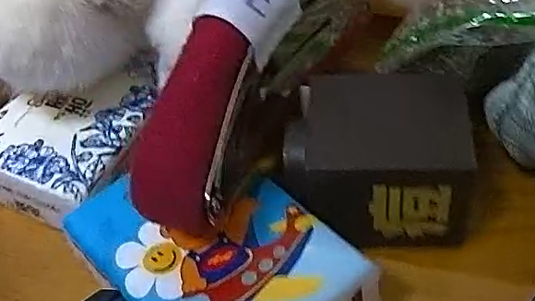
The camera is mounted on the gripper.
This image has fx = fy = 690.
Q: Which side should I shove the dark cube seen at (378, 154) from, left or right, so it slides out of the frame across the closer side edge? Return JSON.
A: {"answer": "left"}
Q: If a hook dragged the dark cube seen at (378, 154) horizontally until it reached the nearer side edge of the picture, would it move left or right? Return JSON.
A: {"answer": "right"}
